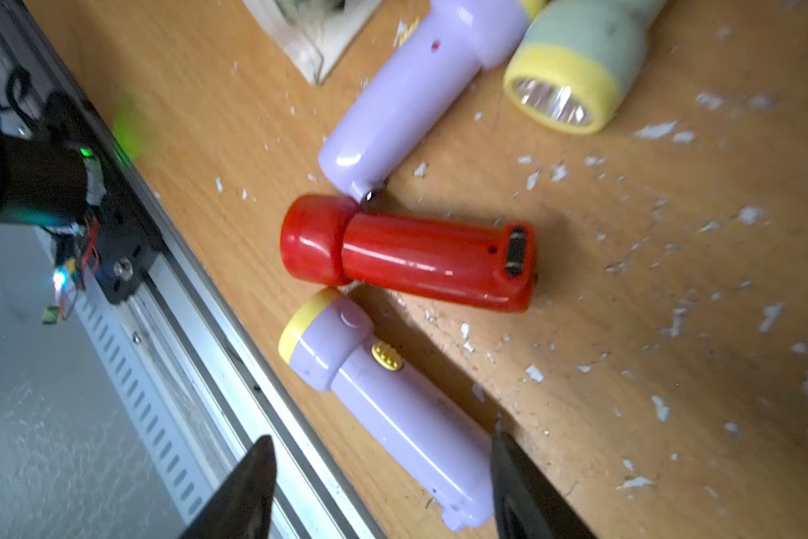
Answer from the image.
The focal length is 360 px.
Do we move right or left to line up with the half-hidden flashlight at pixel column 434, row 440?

Right.

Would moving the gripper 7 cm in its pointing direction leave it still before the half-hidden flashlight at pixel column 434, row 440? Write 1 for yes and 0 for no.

0

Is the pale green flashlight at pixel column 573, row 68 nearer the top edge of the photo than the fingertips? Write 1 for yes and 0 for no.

1.

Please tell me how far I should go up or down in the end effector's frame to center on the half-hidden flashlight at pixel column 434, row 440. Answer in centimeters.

Down: 5.3 cm.

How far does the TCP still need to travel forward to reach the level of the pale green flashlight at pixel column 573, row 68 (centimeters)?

Roughly 8.1 cm.

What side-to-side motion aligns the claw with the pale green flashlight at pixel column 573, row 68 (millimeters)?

Right: 68 mm.

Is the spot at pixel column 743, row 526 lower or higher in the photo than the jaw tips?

Lower.

